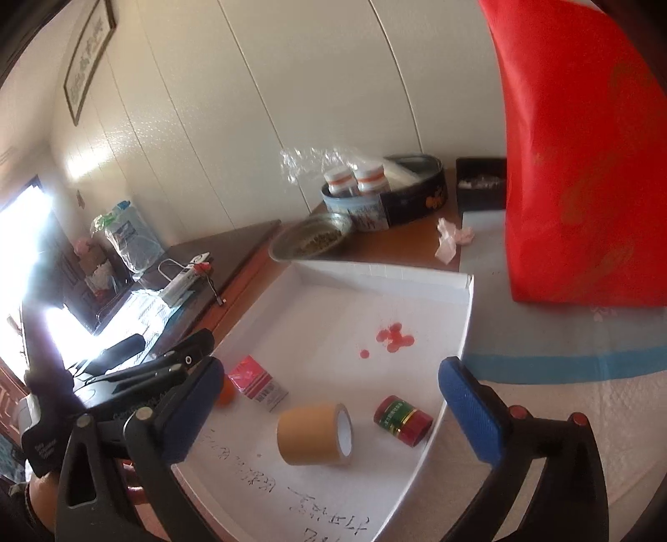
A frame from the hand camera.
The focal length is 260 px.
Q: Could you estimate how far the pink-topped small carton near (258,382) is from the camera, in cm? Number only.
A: 21.7
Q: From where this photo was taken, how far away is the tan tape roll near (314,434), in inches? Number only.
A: 6.3
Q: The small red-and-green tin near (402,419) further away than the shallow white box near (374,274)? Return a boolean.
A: false
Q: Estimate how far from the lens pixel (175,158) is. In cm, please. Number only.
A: 85.4
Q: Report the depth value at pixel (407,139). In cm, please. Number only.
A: 54.6
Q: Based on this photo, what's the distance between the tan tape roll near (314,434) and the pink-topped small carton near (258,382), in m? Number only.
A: 0.081
